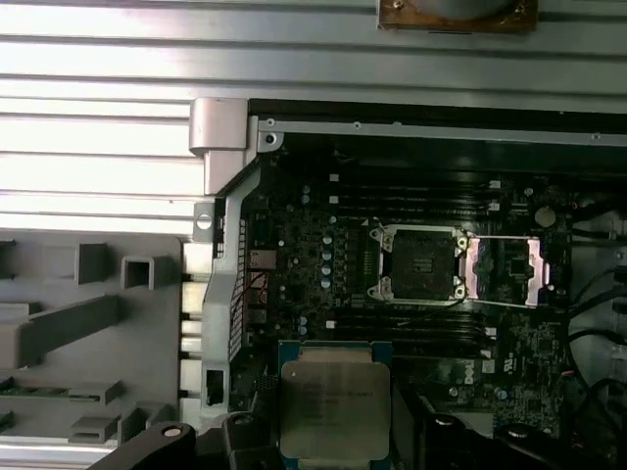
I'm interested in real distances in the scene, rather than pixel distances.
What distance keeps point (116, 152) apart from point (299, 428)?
0.354m

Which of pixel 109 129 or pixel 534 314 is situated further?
pixel 109 129

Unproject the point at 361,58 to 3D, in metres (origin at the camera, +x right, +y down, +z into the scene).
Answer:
(0.050, -0.184, 0.393)

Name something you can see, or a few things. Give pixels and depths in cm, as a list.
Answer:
- motherboard (313,255): 37.0 cm

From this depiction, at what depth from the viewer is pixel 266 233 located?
1.206 feet

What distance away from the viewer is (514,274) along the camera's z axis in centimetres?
36.9

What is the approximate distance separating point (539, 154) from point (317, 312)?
0.225 metres

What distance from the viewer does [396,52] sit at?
0.393 metres

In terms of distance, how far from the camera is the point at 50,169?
0.397m

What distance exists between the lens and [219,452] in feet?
0.336

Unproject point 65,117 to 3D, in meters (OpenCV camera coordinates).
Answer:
(-0.254, -0.126, 0.397)

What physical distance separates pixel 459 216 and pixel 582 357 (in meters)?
0.188

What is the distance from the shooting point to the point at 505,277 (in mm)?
369

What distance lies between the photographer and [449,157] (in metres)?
0.295

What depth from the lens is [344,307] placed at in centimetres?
37.0

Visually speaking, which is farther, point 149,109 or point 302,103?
point 149,109

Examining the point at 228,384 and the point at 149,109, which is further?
the point at 149,109

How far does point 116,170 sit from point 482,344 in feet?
1.315
